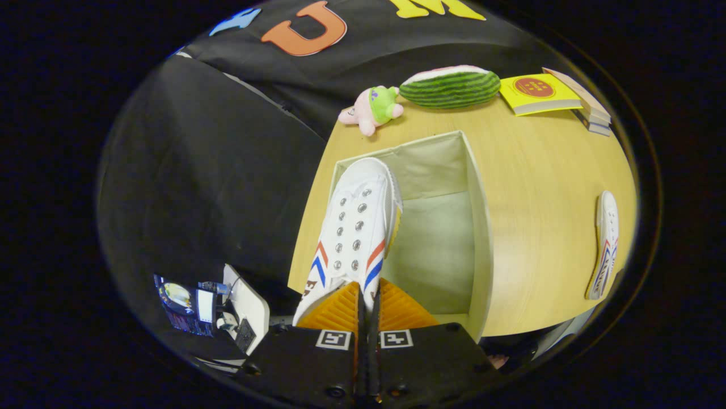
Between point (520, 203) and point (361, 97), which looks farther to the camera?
point (361, 97)

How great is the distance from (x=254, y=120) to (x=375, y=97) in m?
0.558

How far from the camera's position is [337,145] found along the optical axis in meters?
0.625

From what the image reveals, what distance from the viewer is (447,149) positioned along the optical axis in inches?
8.86

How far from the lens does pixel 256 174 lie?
71.2 centimetres

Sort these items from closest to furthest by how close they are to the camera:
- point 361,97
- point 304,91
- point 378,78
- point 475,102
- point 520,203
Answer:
point 520,203
point 475,102
point 361,97
point 378,78
point 304,91

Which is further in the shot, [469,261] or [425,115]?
[425,115]

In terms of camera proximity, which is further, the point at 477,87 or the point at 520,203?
the point at 477,87

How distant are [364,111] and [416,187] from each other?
33.4 centimetres

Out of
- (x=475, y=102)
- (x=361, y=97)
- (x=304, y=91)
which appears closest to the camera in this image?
(x=475, y=102)

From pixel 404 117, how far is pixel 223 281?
1206 mm

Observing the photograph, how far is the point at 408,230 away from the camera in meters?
0.346

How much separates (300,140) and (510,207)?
908mm

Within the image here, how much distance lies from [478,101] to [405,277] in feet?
1.770

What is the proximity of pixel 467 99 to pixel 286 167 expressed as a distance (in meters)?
0.822

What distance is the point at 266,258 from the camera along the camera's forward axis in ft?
2.786

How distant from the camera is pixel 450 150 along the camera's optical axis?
22.5 centimetres

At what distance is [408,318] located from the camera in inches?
3.32

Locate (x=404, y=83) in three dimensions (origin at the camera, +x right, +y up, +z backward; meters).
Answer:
(0.105, 0.404, -0.398)

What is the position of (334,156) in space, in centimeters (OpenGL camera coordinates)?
(-11.2, 19.6, -59.3)

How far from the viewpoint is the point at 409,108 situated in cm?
52.8

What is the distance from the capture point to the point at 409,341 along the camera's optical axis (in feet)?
0.186

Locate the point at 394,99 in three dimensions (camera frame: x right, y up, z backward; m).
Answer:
(0.080, 0.373, -0.459)
